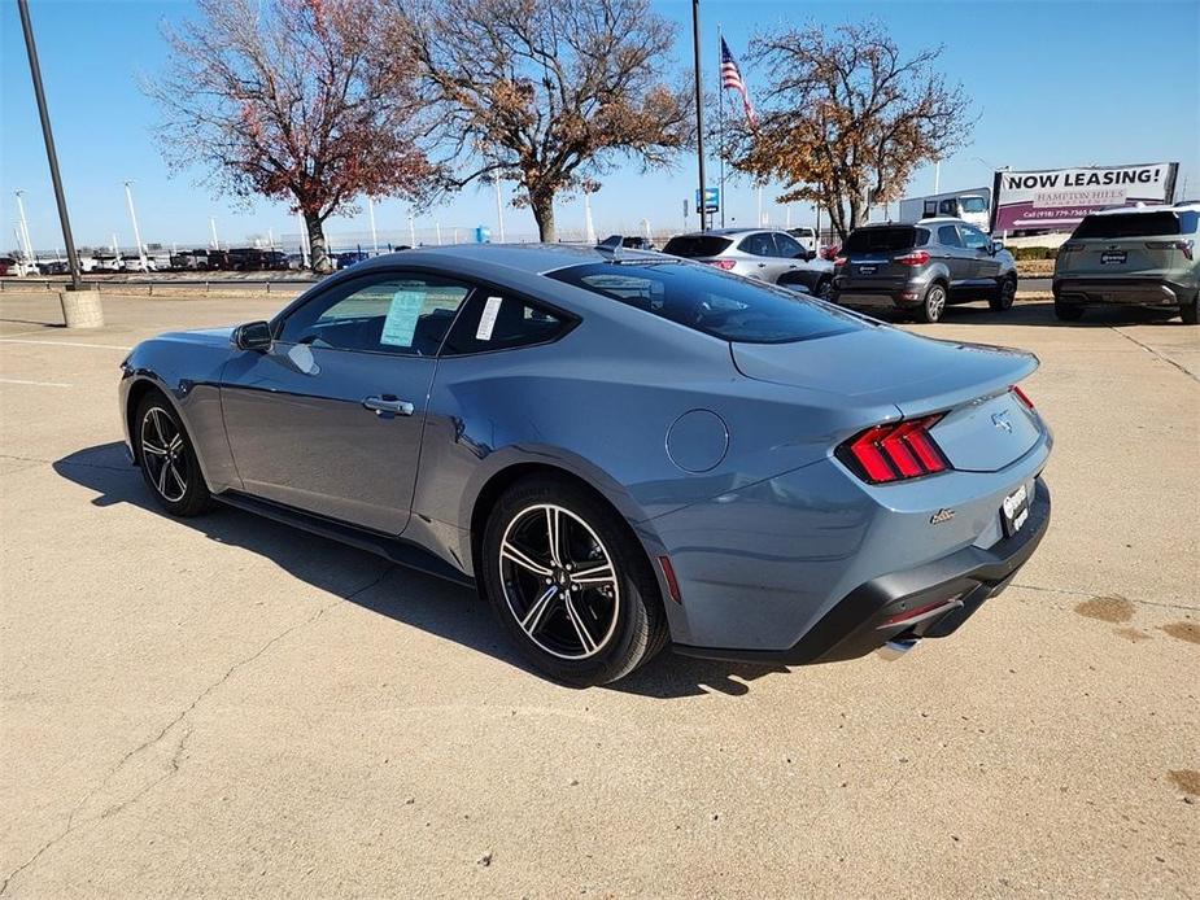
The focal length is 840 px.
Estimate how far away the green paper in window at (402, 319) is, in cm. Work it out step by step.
Edge pixels: (409, 290), (395, 346)
True size ≈ 23.7 cm
Size in the image = √((409 - 395)² + (346 - 290)²) = 58 px
Distance = focal length × true size / size in the image = 840 × 23.7 / 58 = 343.2 cm
